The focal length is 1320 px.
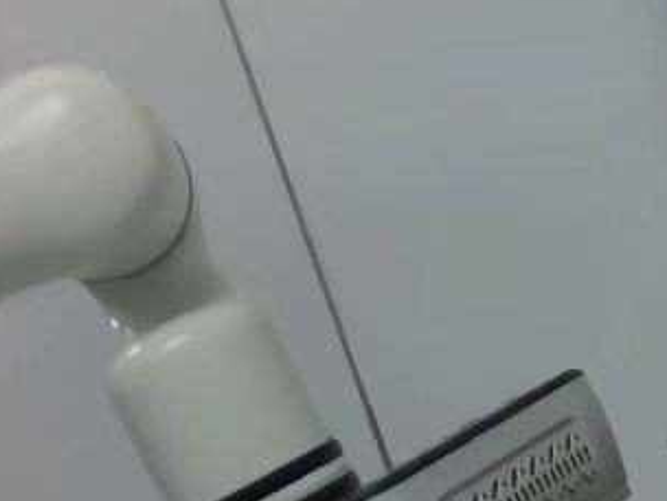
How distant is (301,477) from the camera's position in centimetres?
44.5

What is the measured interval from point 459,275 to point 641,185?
0.135 meters

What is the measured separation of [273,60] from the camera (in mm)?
823

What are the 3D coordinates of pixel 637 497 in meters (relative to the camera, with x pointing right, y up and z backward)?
(0.201, -0.163, -0.859)

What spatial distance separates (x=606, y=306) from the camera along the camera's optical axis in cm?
85.6

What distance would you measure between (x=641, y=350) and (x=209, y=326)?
47.3 cm

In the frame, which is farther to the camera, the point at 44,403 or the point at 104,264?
the point at 44,403

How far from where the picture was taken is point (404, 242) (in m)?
0.837

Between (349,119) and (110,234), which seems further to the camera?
(349,119)

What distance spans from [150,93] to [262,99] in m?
0.066

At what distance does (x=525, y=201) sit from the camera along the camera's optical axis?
84.7 centimetres

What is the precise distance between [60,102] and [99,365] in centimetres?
39.0

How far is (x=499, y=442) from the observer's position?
432 millimetres

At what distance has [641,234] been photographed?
33.76 inches

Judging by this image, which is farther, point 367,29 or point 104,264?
point 367,29

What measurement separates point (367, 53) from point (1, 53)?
21.3 centimetres

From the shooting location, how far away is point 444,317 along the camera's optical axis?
2.760 feet

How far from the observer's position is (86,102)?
43.9 centimetres

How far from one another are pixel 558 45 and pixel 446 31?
0.073 metres

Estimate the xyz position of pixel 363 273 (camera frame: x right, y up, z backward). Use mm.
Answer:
(18, -14, -833)

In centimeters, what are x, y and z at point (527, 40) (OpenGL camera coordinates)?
(12.3, 13.3, -84.4)
